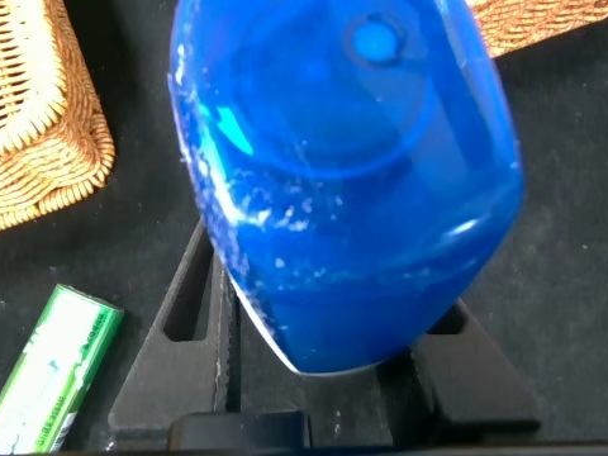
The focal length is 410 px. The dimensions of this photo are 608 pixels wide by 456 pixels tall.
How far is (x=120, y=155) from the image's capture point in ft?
0.65

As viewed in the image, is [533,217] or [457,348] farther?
[533,217]

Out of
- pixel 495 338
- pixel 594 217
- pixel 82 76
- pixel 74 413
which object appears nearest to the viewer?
pixel 74 413

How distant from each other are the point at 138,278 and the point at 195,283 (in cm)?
10.8

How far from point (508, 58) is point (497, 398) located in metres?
0.23

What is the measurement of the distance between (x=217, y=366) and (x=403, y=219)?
0.146 feet

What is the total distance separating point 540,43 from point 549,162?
76 millimetres

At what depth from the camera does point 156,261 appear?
188 millimetres

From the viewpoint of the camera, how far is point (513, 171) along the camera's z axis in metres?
0.06

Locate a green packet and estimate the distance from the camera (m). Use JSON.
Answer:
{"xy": [48, 371], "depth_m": 0.154}

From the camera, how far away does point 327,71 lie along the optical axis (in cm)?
5.3

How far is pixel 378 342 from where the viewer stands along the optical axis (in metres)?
0.07

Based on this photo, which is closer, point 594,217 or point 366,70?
point 366,70

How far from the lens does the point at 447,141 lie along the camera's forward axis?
0.05m

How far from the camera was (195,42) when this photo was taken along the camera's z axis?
53 millimetres

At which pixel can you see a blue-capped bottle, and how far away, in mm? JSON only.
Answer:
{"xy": [346, 177], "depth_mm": 52}

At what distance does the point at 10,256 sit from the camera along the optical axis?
0.18 metres

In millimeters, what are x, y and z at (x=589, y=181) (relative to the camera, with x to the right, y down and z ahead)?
(152, -25, 234)

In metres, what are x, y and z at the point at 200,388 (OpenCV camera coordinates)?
(-0.018, 0.028, 0.071)
